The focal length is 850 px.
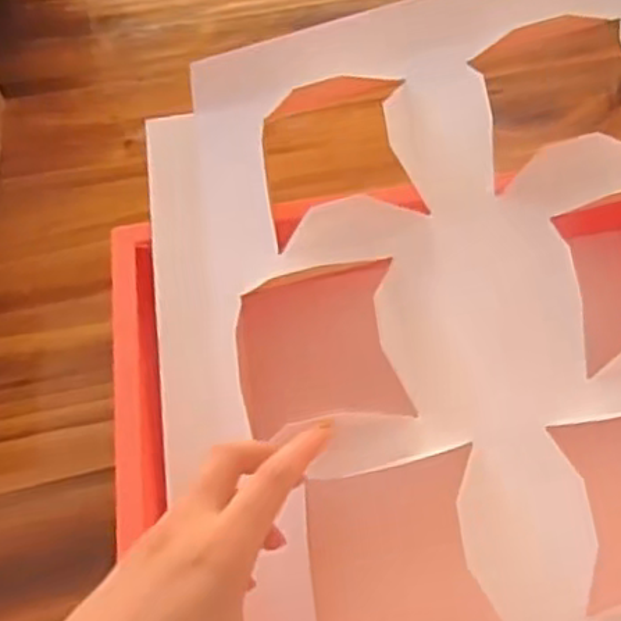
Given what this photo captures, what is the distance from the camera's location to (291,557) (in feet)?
1.290

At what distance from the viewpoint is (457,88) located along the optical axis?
444mm

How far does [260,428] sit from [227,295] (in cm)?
9.1

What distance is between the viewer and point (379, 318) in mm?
442

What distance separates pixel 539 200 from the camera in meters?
0.427

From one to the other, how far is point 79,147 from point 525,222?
0.354 metres

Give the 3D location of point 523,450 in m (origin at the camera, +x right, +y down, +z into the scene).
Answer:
(0.100, 0.066, 0.393)

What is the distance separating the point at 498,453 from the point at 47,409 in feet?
0.922

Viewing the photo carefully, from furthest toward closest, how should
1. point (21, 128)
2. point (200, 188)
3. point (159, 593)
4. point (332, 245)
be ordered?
point (21, 128)
point (200, 188)
point (332, 245)
point (159, 593)

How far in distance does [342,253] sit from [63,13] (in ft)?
1.322

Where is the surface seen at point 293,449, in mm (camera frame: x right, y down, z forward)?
(-6, 56, 354)

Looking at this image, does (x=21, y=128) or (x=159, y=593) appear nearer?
(x=159, y=593)

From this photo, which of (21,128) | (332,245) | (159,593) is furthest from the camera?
(21,128)

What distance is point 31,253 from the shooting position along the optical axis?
59.6cm

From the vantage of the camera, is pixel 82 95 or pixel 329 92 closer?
pixel 329 92

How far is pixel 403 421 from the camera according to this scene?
0.419 meters

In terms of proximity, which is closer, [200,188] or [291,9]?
[200,188]

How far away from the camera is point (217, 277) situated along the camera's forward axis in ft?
1.639

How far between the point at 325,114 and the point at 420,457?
0.206 metres

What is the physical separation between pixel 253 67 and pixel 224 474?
28.1cm

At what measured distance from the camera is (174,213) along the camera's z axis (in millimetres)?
508

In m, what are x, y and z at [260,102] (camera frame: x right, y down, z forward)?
(-0.029, -0.128, 0.533)

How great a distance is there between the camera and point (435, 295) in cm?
43.8
